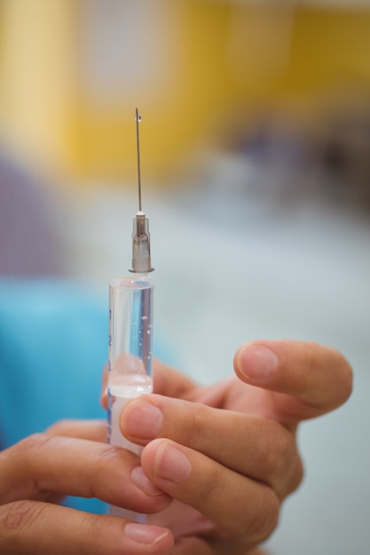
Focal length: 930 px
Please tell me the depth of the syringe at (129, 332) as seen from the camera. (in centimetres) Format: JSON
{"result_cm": 30.1}
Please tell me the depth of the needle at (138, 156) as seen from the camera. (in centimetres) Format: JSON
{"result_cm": 28.3}
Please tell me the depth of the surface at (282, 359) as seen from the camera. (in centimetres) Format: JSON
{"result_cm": 31.6}
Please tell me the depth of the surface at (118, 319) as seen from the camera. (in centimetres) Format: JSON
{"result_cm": 30.1}
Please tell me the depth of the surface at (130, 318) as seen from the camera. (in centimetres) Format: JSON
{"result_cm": 29.9}
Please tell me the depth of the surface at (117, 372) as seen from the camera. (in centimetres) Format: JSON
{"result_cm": 30.6}
